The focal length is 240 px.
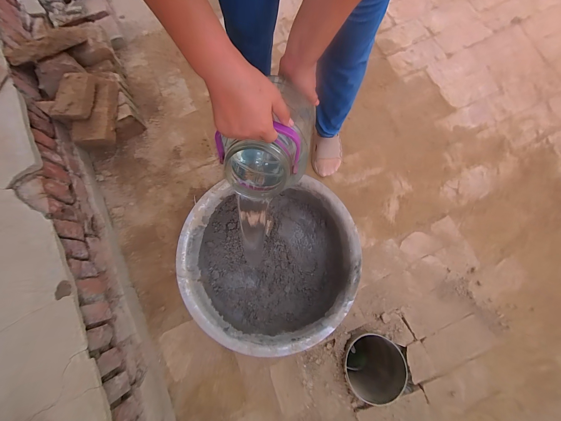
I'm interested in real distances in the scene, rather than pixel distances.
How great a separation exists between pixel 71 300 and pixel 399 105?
1.32 m

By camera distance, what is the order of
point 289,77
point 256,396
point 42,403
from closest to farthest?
point 289,77, point 42,403, point 256,396

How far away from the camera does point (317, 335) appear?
69.5 cm

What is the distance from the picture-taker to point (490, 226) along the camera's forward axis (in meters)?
0.96

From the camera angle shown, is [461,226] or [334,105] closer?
[334,105]

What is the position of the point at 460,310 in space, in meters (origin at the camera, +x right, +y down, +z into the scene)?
(0.655, 0.365, 0.879)

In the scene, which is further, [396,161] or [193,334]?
[396,161]

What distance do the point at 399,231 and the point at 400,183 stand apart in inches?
7.63

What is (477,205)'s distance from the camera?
0.96 m

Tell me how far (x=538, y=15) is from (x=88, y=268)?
218.8cm

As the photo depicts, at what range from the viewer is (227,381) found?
2.751 feet

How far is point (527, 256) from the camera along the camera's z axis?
0.92 m

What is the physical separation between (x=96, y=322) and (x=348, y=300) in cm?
71.4

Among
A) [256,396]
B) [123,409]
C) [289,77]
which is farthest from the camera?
[256,396]

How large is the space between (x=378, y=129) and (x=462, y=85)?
0.45m

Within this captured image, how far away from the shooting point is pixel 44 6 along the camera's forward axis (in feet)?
3.59

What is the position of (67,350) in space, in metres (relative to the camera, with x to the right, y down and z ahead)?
(-0.512, 0.337, 0.581)

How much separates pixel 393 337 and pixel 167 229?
917 millimetres

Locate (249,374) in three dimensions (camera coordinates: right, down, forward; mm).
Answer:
(-108, 563, 829)

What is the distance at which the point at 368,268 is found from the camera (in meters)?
0.91

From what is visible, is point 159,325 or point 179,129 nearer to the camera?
point 159,325

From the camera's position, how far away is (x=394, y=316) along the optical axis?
873 millimetres

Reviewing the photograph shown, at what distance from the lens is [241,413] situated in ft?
2.65
